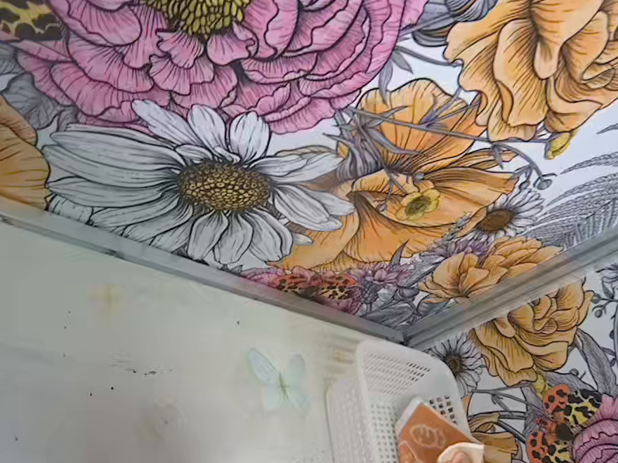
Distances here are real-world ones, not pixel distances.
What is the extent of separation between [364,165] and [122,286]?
0.305 metres

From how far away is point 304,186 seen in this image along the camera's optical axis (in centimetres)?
57.8

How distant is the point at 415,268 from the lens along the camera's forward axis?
0.772 metres

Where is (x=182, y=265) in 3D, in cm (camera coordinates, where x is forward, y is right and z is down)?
(64.4, -16.6, 4.5)

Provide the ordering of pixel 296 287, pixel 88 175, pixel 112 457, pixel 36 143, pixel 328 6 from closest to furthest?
pixel 328 6 < pixel 112 457 < pixel 36 143 < pixel 88 175 < pixel 296 287

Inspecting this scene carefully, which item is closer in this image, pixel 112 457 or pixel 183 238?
pixel 112 457

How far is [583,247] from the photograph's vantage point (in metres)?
0.773

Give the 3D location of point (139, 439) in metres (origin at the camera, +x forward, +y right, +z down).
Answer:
(0.475, -0.171, 0.198)

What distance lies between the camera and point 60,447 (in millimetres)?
424

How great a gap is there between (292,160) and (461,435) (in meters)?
0.494

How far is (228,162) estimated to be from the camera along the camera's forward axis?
0.532 m

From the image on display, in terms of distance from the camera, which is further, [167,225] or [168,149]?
[167,225]

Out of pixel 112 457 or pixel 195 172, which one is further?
pixel 195 172

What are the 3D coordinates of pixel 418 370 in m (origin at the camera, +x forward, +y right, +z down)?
(0.754, 0.181, 0.216)

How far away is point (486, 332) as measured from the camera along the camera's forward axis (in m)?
0.883

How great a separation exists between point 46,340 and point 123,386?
0.275ft

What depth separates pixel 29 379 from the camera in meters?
0.437

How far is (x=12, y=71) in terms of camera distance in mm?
424

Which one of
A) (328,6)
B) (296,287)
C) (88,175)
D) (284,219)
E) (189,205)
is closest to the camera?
(328,6)

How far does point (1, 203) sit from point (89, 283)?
0.112 metres

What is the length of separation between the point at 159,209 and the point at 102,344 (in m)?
0.159

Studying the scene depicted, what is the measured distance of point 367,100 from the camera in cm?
49.2

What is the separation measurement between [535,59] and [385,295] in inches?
17.82
